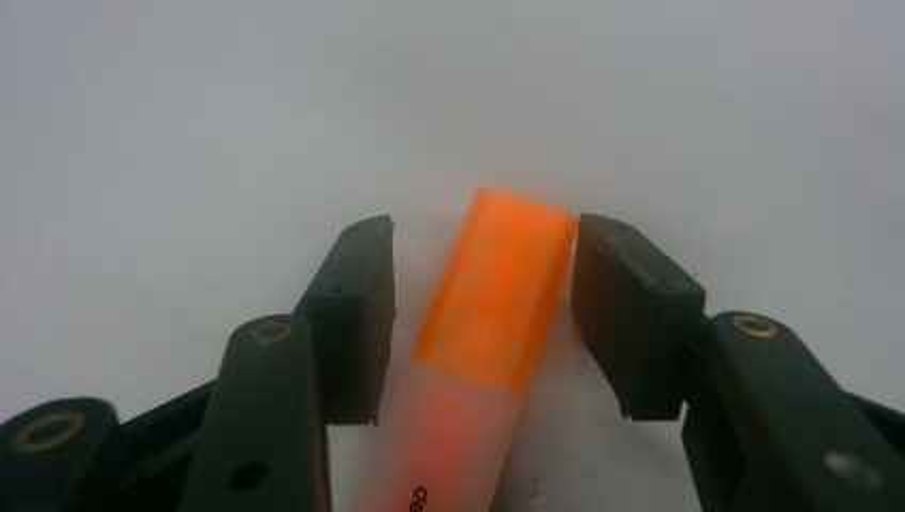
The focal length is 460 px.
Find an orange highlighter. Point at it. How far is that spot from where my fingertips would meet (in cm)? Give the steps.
Where the fingertips would meet: pixel (488, 291), depth: about 11.2 cm
Orange highlighter: pixel (485, 329), depth: about 9.1 cm
Forward = object depth - fingertip depth = 9.1 - 11.2 = -2.1 cm
Right of the fingertips: about -0.2 cm
Down from the fingertips: about 0.6 cm
Straight-line distance = sqrt(forward^2 + right^2 + down^2) = sqrt((-2.1)^2 + (-0.2)^2 + 0.6^2) = 2.2 cm
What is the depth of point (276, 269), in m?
0.11
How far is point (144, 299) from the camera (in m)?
0.11
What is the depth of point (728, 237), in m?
0.11
